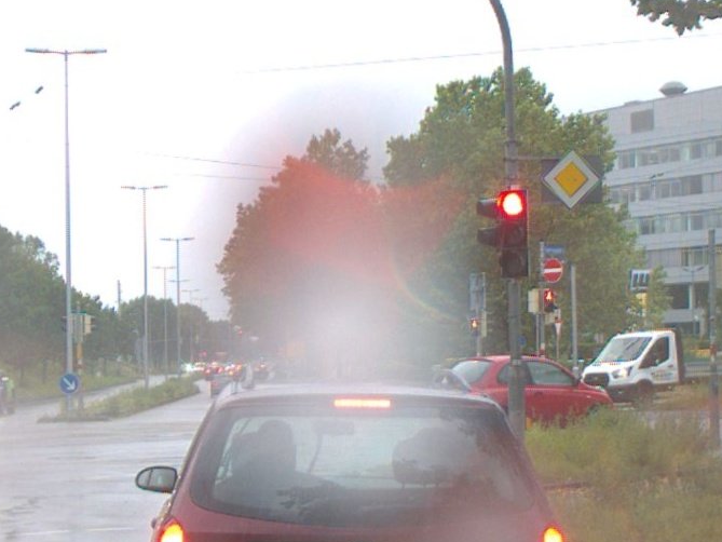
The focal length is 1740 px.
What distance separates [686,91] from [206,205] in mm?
2285

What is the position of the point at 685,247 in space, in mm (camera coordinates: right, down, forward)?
(1347, -89, 7310)

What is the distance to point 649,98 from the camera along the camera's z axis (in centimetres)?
737

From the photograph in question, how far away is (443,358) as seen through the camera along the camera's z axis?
6149mm

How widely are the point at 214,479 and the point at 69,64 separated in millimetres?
46052

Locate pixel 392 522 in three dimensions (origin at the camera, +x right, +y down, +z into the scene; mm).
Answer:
(108, 837, 6076)

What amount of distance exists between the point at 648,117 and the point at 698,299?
750 mm

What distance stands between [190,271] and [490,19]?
11227 millimetres

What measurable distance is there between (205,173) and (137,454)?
3.18 ft

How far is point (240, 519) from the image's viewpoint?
237 inches

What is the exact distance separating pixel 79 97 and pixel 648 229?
44.5 meters

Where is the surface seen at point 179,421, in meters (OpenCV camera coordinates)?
(-0.64, 0.51, 6.11)

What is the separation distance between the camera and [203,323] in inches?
242

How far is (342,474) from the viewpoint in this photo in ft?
19.8

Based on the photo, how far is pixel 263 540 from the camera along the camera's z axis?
19.9 ft

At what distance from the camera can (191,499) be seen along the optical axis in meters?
6.08

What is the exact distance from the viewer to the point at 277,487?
611cm

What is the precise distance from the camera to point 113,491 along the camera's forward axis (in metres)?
6.00
